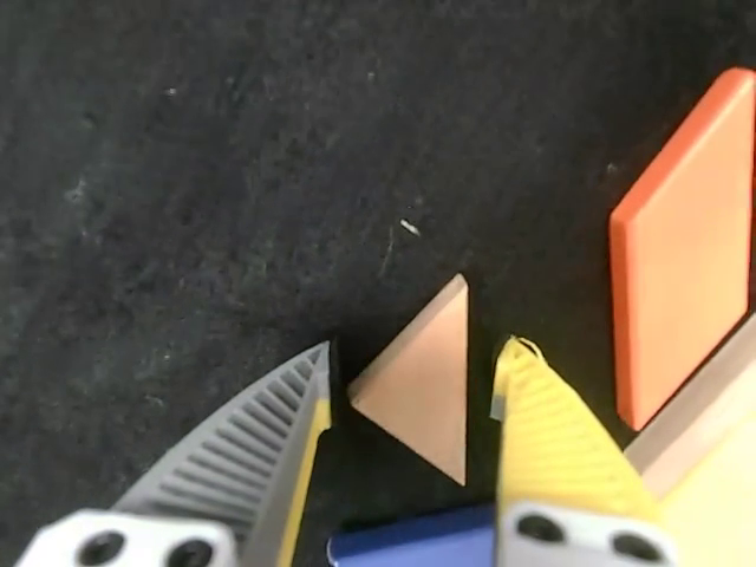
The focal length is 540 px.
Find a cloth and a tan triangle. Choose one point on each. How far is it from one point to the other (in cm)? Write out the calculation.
Cloth: pixel (213, 178), depth ≈ 10.3 cm
Tan triangle: pixel (417, 383), depth ≈ 11.5 cm
Difference across the image ≈ 5.8 cm
Depth difference = 11.5 - 10.3 = 1.2 cm
Distance = √(difference across the image² + depth difference²) = √(5.8² + 1.2²) = 5.9 cm
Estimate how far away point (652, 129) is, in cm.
10.6
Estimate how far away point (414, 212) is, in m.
0.108
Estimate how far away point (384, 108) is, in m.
0.101
